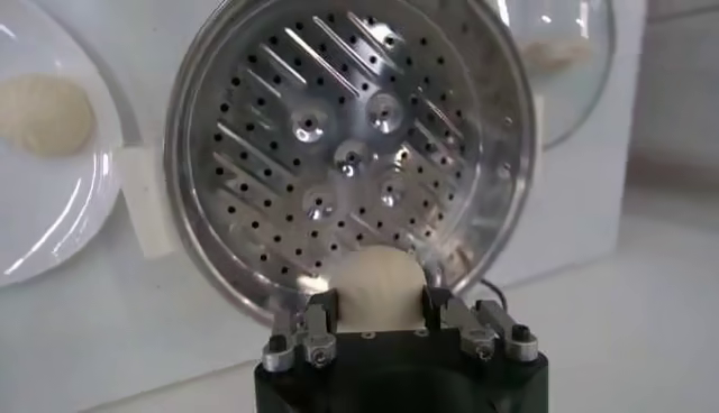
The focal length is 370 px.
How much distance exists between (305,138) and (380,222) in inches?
4.58

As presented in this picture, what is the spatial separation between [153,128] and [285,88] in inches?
8.06

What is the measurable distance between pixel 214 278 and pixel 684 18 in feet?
3.54

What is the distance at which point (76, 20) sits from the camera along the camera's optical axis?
372 mm

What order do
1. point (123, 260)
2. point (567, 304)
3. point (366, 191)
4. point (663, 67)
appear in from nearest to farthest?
1. point (366, 191)
2. point (123, 260)
3. point (567, 304)
4. point (663, 67)

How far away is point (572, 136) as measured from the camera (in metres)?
0.60

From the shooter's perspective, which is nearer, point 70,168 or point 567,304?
point 70,168

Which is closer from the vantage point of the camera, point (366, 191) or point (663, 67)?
point (366, 191)

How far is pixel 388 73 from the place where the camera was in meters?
0.34

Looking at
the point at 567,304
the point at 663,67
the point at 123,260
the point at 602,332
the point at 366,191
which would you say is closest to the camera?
the point at 366,191

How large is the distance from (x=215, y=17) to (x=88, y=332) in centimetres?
44.1

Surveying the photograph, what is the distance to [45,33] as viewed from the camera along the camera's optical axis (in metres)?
0.35

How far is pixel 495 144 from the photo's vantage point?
1.187ft

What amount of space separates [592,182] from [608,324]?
0.823 ft

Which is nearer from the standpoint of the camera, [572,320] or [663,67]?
[572,320]

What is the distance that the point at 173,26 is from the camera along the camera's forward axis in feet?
1.32

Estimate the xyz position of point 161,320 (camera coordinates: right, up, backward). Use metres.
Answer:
(-0.270, -0.143, -0.493)

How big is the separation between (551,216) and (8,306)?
775mm

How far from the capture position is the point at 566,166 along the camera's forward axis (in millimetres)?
616

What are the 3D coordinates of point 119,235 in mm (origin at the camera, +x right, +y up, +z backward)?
(-293, -26, -443)

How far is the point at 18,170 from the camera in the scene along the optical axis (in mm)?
388

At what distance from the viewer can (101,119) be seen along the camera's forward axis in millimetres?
391

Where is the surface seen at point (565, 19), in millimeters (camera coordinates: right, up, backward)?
(297, 284, -537)
